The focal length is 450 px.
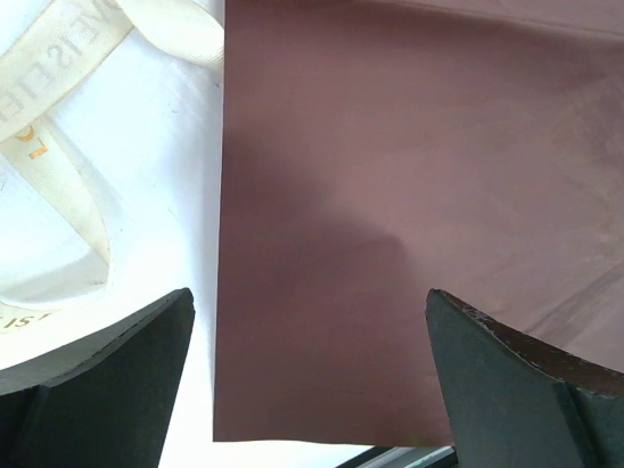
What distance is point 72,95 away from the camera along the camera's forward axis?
184 mm

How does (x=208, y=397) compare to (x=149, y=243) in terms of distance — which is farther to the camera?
(x=208, y=397)

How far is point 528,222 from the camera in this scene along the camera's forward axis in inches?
9.88

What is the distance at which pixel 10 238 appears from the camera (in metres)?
0.20

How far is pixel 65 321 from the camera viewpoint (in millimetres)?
229

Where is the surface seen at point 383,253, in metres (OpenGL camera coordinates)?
(0.039, -0.011, -0.243)

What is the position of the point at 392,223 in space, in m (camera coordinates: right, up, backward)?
(0.042, 0.005, -0.236)

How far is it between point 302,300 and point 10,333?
0.497ft

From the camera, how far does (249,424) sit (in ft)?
0.93

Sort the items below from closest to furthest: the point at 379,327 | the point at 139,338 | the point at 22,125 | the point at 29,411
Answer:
the point at 29,411
the point at 139,338
the point at 22,125
the point at 379,327

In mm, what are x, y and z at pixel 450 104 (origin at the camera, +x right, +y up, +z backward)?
(65, 61, -212)

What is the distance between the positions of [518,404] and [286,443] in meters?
0.25

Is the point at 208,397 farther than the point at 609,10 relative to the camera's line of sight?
Yes

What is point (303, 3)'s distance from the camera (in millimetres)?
182

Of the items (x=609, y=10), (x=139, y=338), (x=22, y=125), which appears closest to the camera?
(x=139, y=338)

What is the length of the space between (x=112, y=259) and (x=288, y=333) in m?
0.10

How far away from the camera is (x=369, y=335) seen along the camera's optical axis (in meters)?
0.27

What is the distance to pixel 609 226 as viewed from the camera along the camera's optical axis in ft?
0.86

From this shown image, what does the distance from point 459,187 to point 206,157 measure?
128mm

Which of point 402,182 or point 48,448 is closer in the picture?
point 48,448

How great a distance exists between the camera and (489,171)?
9.13 inches

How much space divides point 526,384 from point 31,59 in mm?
200

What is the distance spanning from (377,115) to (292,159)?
0.04 m
